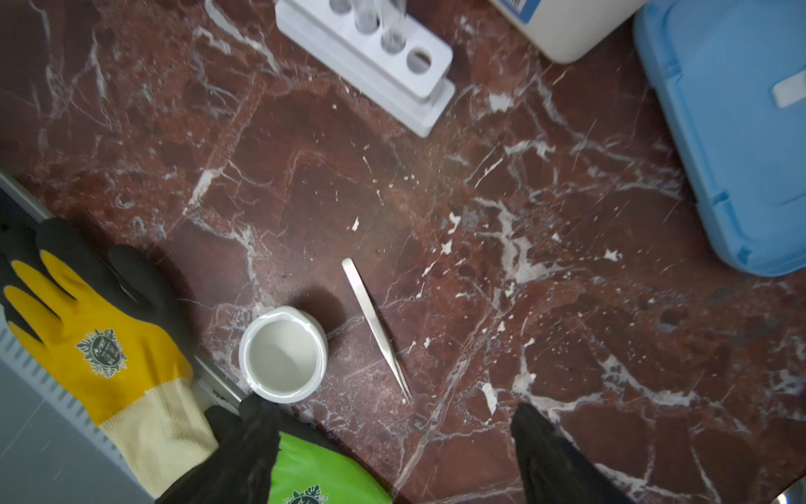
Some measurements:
Range to the small white ceramic dish at [283, 342]? -> 0.247m
Give me the width of the small white ceramic dish at [283, 342], please. -> 0.071m
